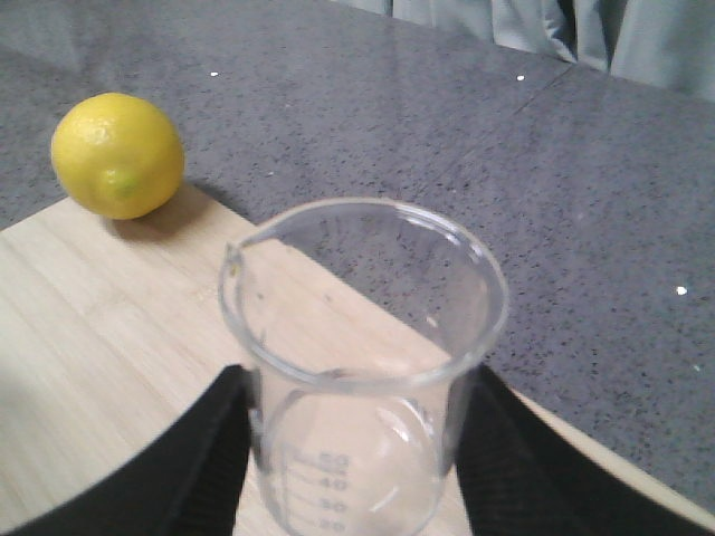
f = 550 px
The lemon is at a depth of 26.7 centimetres.
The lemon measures 6.3 centimetres across.
